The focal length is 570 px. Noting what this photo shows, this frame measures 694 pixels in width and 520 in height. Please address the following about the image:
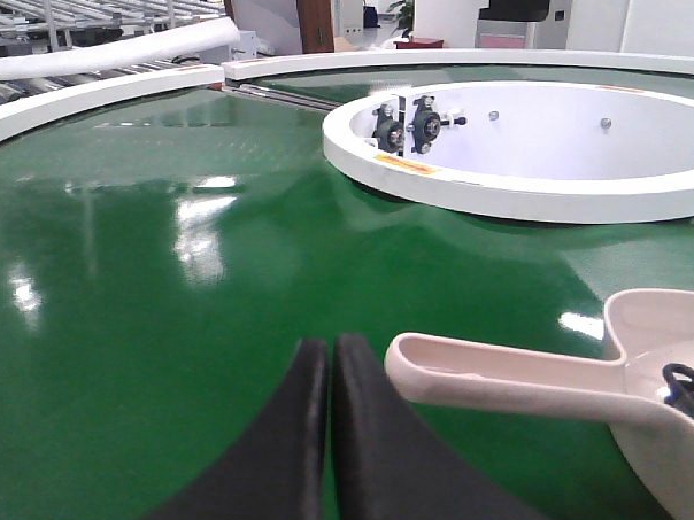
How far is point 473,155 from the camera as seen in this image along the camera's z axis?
1.113 m

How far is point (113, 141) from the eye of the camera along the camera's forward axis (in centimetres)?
86.1

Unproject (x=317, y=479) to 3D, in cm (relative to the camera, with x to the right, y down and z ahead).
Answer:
(-0.4, 2.9, 7.8)

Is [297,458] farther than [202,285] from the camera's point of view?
No

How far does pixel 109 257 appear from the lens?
515 millimetres

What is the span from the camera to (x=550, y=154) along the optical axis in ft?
3.590

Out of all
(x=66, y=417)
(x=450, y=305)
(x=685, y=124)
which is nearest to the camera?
(x=66, y=417)

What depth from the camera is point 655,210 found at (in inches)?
22.25

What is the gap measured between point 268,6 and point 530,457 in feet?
6.485

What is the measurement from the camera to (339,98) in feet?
3.909

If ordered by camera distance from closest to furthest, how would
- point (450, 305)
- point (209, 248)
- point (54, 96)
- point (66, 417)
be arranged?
1. point (66, 417)
2. point (450, 305)
3. point (209, 248)
4. point (54, 96)

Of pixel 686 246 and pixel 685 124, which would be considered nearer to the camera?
pixel 686 246

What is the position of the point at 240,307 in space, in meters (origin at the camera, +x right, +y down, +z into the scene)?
(-0.083, 0.037, 0.441)

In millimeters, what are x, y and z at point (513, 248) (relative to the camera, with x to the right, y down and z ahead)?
(152, -11, 528)

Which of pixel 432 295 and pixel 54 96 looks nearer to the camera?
pixel 432 295

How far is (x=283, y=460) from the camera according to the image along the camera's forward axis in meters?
0.075

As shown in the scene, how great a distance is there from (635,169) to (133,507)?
3.208 ft

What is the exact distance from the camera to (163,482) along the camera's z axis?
0.962 feet

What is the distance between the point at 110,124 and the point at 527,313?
806 millimetres

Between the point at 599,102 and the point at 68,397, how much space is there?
99.0cm

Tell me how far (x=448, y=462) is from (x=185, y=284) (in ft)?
1.387

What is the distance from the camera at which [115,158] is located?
2.557 feet

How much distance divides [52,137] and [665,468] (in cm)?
91.3
